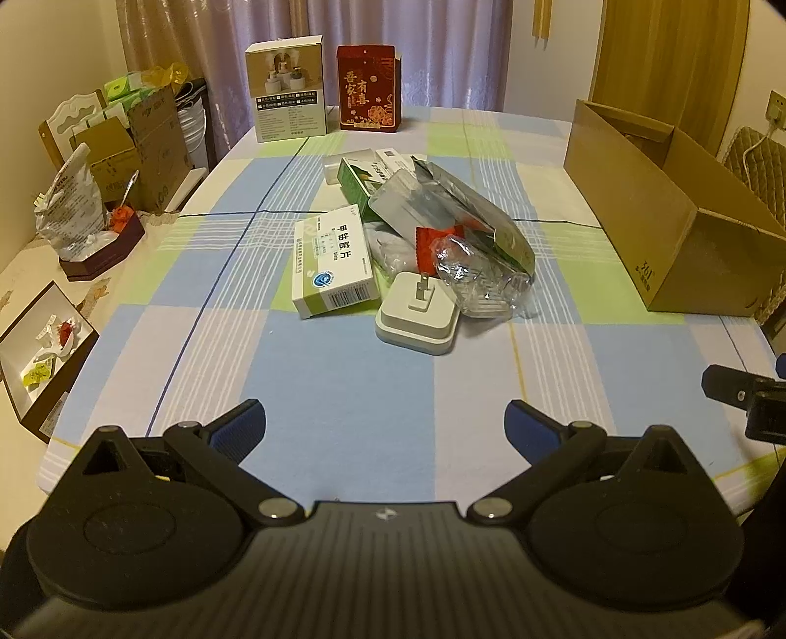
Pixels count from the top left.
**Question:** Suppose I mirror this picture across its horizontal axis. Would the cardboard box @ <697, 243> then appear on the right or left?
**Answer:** Right.

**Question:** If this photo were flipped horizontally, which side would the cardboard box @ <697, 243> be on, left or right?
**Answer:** Left.

